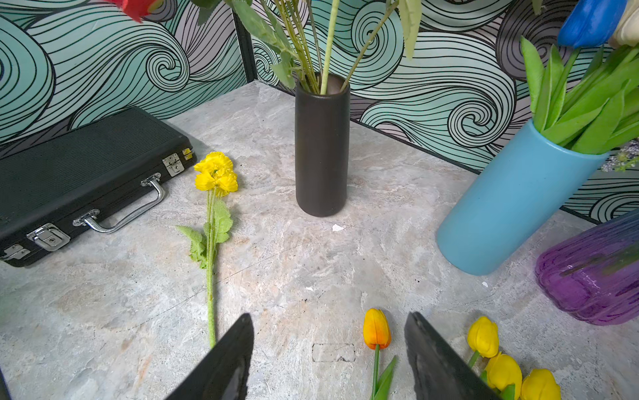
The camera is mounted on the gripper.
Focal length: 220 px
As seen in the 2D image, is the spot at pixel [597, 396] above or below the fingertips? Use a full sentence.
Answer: In the 2D image, the spot at pixel [597, 396] is below the fingertips.
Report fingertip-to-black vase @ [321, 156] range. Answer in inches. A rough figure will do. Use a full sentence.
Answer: The distance from the fingertips to the black vase @ [321, 156] is 10 in.
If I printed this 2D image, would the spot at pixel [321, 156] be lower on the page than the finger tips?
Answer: No.
